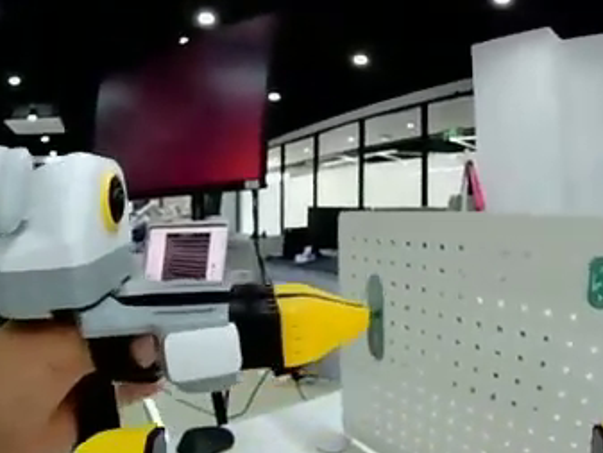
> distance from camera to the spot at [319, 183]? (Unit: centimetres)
Around 548.4 cm.
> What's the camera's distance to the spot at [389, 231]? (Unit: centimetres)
About 46.2 cm from the camera.
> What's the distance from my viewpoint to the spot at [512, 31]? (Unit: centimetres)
Its depth is about 237.7 cm.
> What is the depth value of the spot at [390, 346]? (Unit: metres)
0.462 m.
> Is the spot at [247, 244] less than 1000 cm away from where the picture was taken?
Yes.
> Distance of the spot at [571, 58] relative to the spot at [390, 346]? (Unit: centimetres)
I get 285.0 cm.
